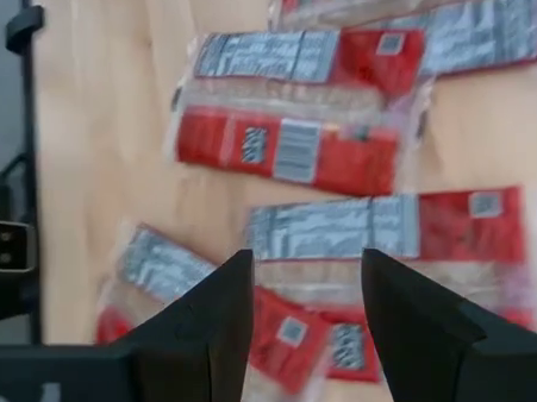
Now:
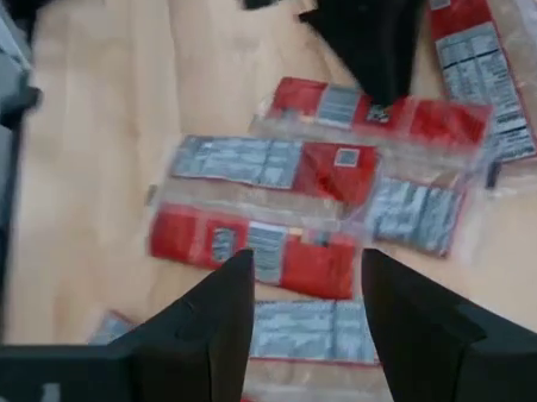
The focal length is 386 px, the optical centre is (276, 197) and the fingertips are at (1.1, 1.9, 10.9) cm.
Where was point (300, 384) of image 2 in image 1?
[336, 282]
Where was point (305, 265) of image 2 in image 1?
[341, 163]
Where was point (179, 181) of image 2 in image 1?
[204, 81]
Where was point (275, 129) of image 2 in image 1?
[298, 16]
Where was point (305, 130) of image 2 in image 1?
[331, 5]
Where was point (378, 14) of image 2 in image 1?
out of view
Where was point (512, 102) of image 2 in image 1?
out of view
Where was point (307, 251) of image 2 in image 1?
[344, 147]
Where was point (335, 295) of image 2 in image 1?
[372, 192]
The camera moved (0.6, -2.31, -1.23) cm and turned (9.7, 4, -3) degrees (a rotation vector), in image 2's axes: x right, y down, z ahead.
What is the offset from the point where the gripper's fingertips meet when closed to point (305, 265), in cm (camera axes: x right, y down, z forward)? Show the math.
In image 1: (341, 163)
Lens distortion: small
Corrected for the turn = (341, 163) rotated by (-9.7, -4, 3) degrees = (313, 231)
Shift in y = 231 - 265 = -34 px
Pixels from centre = 231 - 197 = 34 px
Depth = (focal length * move down - pixels from centre * move ahead) / shift = (386 * (-2.31) - 34 * (-1.23)) / (-34) = (-891.66 - (-41.82)) / (-34) = -849.84 / (-34) = 25.0 cm
Right of the camera = (x - centre x) * depth / focal length = (305 - 276) * 25.0 / 386 = 1.9 cm
Down from the camera = (y - centre y) * depth / focal length = (265 - 197) * 25.0 / 386 = 4.4 cm
From the fingertips = (right, down, depth) - fingertips = (1.9, 4.4, 25.0) - (1.1, 1.9, 10.9) = (0.8, 2.5, 14.1) cm
Would closing now pinch that exact spot? no
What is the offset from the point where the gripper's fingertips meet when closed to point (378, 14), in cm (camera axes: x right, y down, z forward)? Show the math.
In image 1: out of view, so can't triangulate
Depth by eye ~ 20.3 cm
Right of the camera = (x - centre x) * depth / focal length = (378 - 276) * 20.3 / 386 = 5.4 cm
Down from the camera = (y - centre y) * depth / focal length = (14 - 197) * 20.3 / 386 = -9.6 cm
From the fingertips = (right, down, depth) - fingertips = (5.4, -9.6, 20.3) - (1.1, 1.9, 10.9) = (4.3, -11.5, 9.4) cm
Would closing now pinch that exact spot? no
